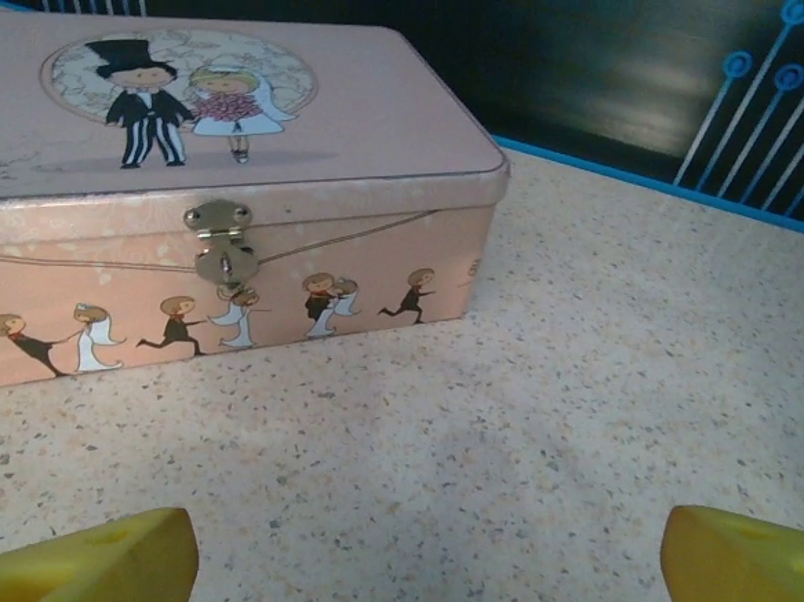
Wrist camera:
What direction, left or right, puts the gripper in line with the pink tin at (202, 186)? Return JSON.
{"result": "left"}
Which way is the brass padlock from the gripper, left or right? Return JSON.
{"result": "left"}
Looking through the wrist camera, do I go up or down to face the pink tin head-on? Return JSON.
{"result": "up"}
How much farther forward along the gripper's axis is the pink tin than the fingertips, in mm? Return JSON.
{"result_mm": 121}
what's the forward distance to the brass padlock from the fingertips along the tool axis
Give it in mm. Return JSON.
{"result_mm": 122}
